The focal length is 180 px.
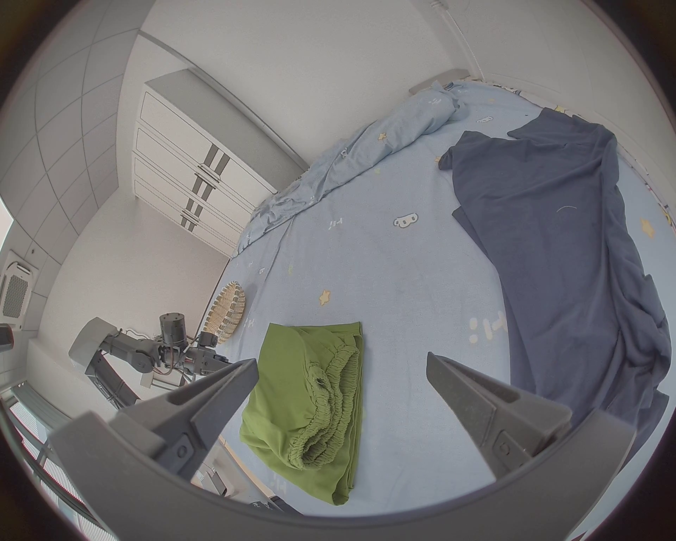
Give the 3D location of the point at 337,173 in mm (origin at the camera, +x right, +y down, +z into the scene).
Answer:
(1, -379, 659)

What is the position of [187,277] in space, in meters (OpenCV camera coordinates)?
(-2.236, 0.085, 2.253)

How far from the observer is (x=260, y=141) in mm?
1345

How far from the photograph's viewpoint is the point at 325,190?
0.69 meters

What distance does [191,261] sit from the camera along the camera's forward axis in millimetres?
2266

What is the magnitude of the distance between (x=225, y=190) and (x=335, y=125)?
3.703 feet

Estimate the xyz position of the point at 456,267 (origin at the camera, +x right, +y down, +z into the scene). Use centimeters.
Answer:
(17.7, -0.6, 24.1)

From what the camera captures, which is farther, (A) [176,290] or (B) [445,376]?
(A) [176,290]

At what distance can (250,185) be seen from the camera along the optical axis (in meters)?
1.37

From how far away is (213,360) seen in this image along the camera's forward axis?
29.8 cm

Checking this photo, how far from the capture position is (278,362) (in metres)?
0.34

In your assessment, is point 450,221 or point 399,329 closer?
point 399,329

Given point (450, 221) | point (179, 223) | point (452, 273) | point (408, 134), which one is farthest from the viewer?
point (179, 223)

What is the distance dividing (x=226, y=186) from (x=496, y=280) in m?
1.86

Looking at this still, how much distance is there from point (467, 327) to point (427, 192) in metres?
0.29

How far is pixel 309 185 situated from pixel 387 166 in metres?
0.37

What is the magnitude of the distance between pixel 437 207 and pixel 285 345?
411mm

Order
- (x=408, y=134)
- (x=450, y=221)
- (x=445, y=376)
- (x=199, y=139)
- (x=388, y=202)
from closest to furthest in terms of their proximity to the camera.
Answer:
(x=445, y=376) < (x=450, y=221) < (x=388, y=202) < (x=408, y=134) < (x=199, y=139)

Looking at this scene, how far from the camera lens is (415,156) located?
1.473 feet

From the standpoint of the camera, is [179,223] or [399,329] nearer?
[399,329]

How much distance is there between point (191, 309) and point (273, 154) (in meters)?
2.49

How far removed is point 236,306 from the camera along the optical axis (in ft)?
1.95

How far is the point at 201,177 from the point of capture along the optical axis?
4.307 feet
